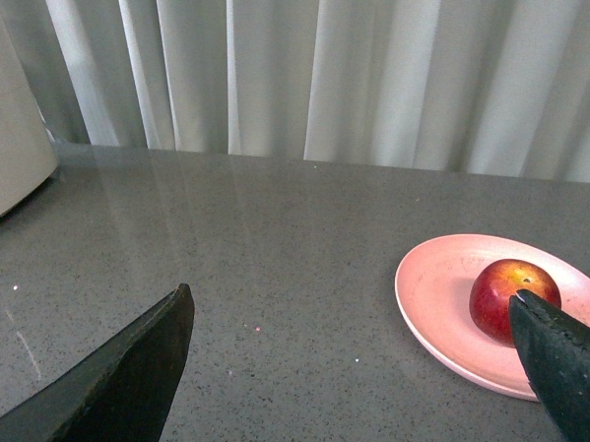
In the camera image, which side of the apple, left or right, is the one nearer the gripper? left
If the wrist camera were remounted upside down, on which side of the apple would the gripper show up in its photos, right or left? right
